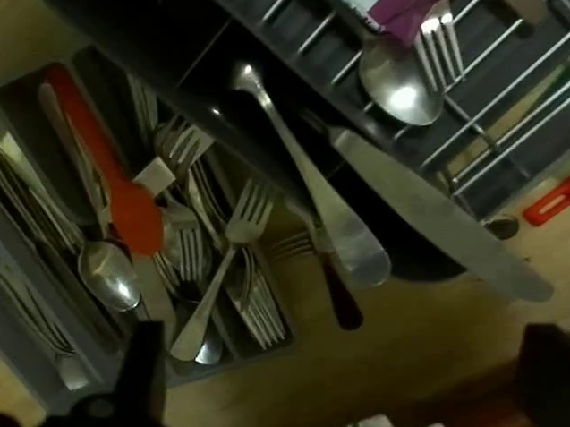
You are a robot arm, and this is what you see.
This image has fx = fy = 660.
**Question:** In the real world, how wide is the knife near column 419, row 202? Use a full sentence.
**Answer:** The knife near column 419, row 202 is approximately 2.2 cm in width.

**Question:** How long is the knife near column 419, row 202, as best you can tell? Use a full sentence.
**Answer:** From one end to the other, the knife near column 419, row 202 is roughly 14.3 cm.

**Question:** How far is the knife near column 419, row 202 from where the picture was taken? Use a full sentence.
**Answer:** The depth of the knife near column 419, row 202 is 33.5 cm.

